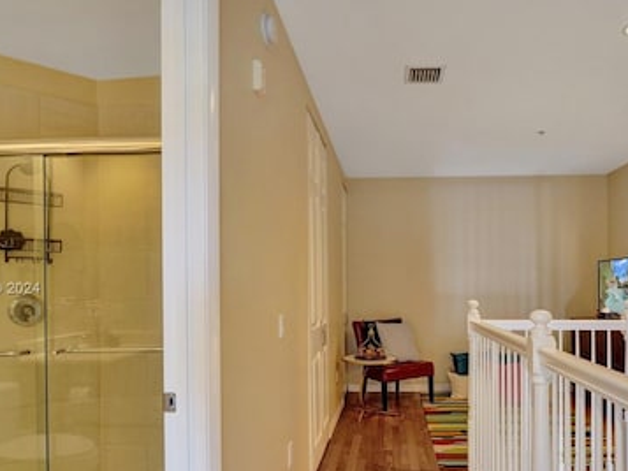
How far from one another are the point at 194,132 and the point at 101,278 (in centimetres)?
163

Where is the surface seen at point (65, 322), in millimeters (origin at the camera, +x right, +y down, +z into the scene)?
(-1285, 485, 2533)

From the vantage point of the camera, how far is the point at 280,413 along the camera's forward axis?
1972 mm

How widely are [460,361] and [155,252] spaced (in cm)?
346

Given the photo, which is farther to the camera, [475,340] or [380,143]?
[380,143]

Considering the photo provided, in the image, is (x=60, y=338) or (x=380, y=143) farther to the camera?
(x=380, y=143)

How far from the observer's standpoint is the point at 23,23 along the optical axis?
2393mm

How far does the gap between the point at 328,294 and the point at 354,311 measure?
161cm

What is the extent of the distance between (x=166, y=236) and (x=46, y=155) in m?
1.56

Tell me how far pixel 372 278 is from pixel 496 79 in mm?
2894

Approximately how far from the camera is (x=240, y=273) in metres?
1.55

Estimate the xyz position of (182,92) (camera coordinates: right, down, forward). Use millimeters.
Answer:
(-331, -367, 1295)

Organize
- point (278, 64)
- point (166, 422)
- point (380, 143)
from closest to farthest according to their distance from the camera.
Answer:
point (166, 422), point (278, 64), point (380, 143)

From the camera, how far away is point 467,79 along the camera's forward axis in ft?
9.20

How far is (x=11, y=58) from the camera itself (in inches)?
103

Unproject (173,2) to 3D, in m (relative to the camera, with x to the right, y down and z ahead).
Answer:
(-0.35, -0.60, 1.32)

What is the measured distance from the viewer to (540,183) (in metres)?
5.01

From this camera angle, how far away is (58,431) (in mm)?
2400

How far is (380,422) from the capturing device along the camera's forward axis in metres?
3.70

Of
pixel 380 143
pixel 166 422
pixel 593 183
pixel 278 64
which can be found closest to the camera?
pixel 166 422

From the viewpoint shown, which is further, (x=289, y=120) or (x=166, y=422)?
(x=289, y=120)

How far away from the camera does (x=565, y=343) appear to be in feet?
14.3

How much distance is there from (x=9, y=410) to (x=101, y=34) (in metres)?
1.91
